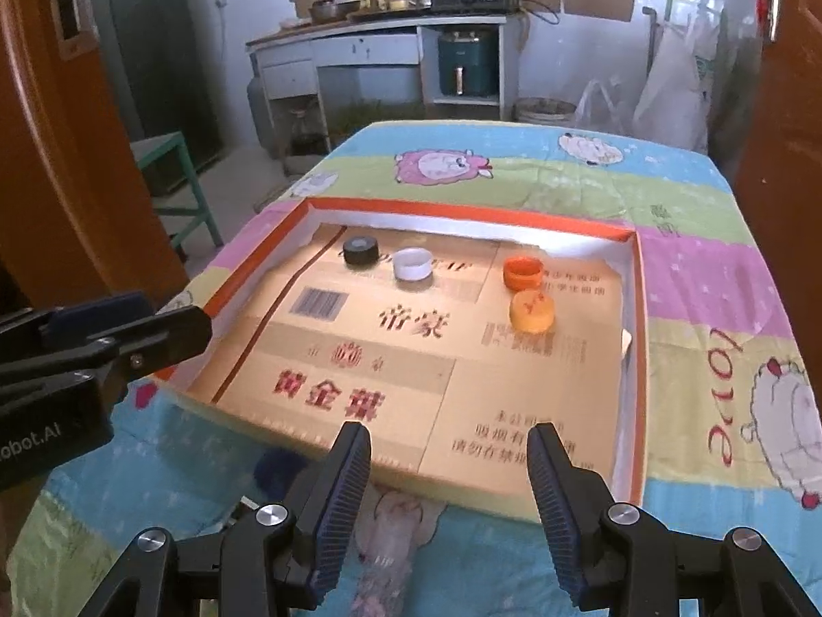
**Set the gripper width for the orange cap seen at x=530, y=309: how wide is it (millimeters)?**
29 millimeters.

**From the camera, how far is the orange cap seen at x=530, y=309 (millimeters)?**
271 millimeters.

